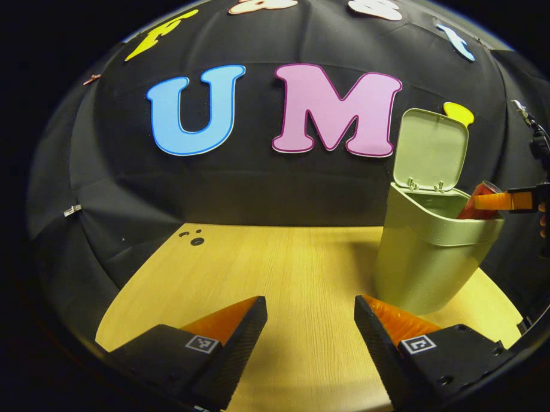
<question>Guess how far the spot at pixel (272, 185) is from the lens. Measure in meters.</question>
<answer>I'd say 0.593 m.</answer>
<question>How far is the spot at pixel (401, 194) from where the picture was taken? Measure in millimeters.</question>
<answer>The camera is 283 mm from the spot at pixel (401, 194).</answer>
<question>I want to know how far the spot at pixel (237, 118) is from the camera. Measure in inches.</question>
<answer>I'd estimate 18.3 in.</answer>
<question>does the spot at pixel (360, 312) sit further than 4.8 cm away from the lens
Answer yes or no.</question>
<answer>yes</answer>
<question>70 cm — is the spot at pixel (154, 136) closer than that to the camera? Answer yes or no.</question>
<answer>yes</answer>
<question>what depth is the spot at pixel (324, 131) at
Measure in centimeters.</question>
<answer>Close to 45.9 cm.</answer>
